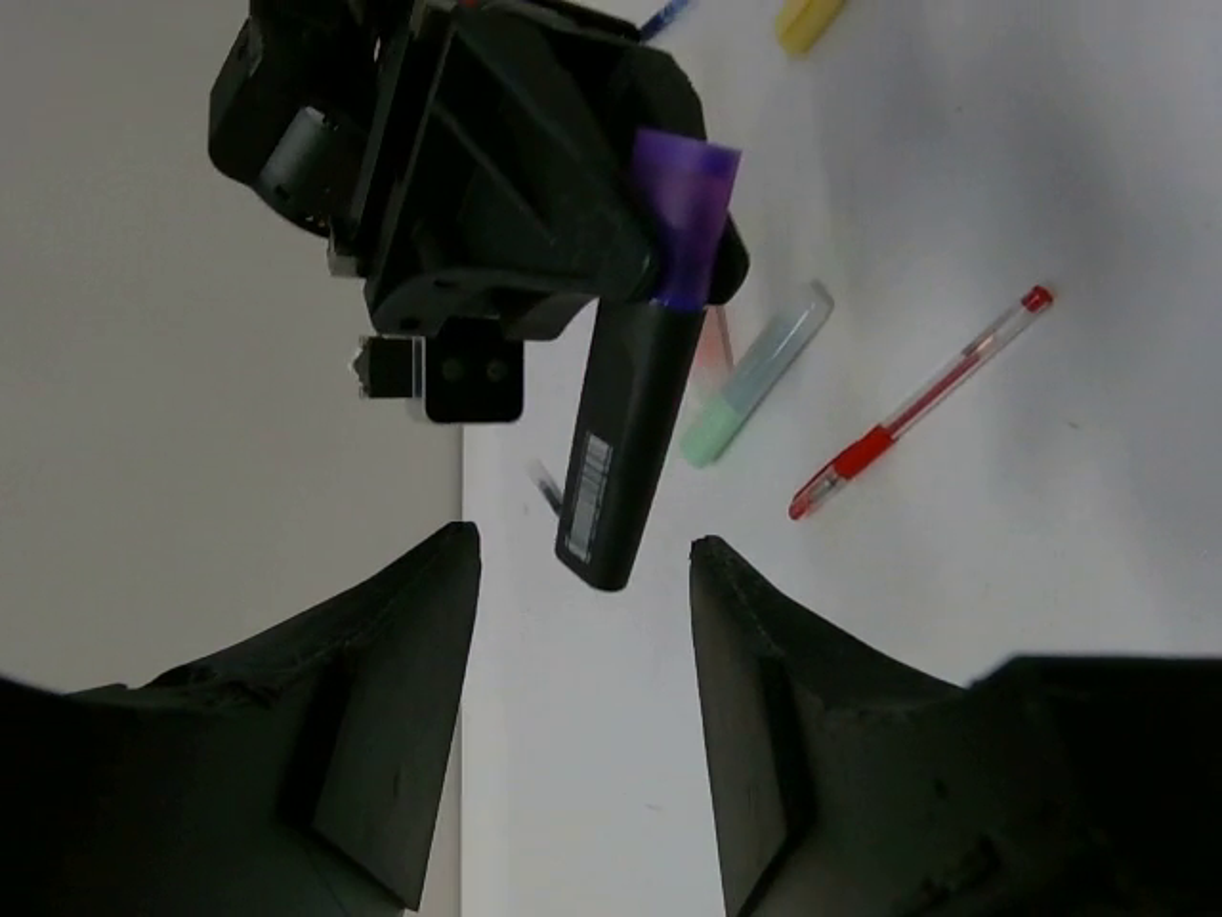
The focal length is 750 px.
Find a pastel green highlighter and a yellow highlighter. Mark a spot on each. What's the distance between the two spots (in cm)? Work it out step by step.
Pastel green highlighter: at (787, 335), depth ≈ 37.7 cm
Yellow highlighter: at (799, 33), depth ≈ 38.7 cm
Difference in the image plane ≈ 16.0 cm
Depth difference = 38.7 - 37.7 = 1.0 cm
Total distance = √(difference in the image plane² + depth difference²) = √(16.0² + 1.0²) = 16.0 cm
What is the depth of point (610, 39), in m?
0.187
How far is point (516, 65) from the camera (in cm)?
16.4
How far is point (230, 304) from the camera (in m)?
0.669
